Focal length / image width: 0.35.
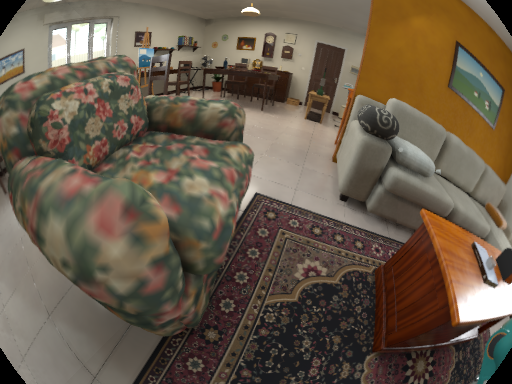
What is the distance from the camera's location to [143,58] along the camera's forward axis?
7.503 ft

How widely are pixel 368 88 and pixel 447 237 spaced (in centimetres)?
149.8

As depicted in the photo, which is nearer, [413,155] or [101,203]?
[101,203]

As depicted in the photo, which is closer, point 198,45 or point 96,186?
point 96,186

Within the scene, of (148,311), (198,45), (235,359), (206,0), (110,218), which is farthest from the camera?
(198,45)

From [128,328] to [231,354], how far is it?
43.2cm

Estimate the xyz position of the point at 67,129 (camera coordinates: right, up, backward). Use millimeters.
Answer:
(-597, 198, -319)

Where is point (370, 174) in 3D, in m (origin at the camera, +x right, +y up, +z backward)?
(0.793, 0.121, -1.072)

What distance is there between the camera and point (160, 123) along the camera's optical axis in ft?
2.483

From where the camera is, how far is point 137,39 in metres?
2.408

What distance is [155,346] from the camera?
17.01 inches

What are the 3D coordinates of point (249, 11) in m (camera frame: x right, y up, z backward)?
(-0.128, 3.560, -2.282)

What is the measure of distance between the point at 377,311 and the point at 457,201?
1159 millimetres

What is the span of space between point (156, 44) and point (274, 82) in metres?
3.264

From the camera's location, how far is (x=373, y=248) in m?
0.956

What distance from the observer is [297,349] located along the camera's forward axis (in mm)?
506

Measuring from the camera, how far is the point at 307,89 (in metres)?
4.407

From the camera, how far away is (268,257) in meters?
0.856

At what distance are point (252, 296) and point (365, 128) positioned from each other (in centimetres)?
116.9

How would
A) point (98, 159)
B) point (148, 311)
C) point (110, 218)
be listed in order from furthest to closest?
1. point (98, 159)
2. point (148, 311)
3. point (110, 218)

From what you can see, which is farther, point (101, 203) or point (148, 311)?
point (148, 311)

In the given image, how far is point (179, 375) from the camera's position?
1.188 feet

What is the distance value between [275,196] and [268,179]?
20.5 cm
